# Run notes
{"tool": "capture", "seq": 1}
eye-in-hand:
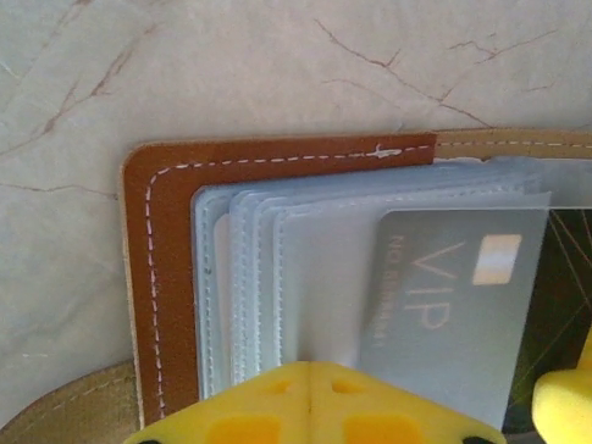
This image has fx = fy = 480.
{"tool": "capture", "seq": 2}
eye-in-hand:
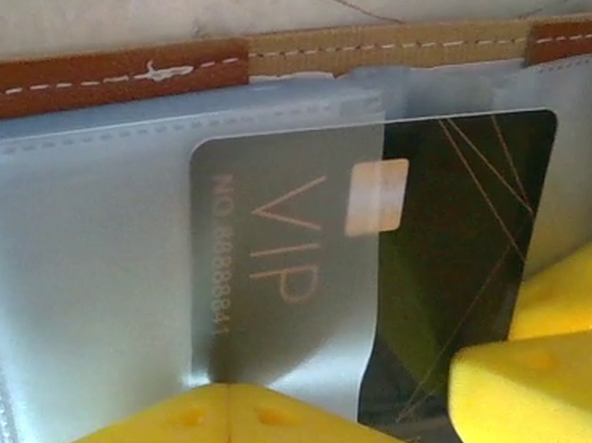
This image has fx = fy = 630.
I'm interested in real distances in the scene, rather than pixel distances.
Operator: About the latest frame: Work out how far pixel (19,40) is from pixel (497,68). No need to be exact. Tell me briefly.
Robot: 7cm or so.
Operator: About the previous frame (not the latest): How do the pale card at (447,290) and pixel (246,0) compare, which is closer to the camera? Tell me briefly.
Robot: Closer: pixel (246,0)
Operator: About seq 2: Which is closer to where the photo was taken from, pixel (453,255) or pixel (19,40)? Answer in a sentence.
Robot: That would be pixel (19,40).
